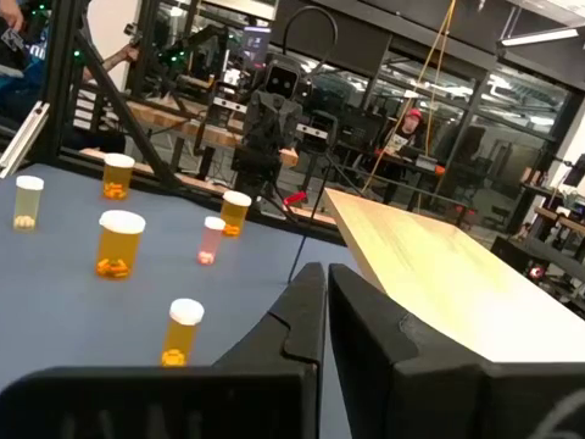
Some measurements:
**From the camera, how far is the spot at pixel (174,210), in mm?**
It's about 736 mm away.

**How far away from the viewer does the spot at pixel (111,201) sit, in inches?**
I'd say 26.8 in.

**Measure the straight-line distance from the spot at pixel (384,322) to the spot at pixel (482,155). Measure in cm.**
About 431.4 cm, straight-line.

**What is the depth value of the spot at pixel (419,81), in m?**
It's about 3.703 m away.

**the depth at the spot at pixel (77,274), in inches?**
It's 17.7 in away.

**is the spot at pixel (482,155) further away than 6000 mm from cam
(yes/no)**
No

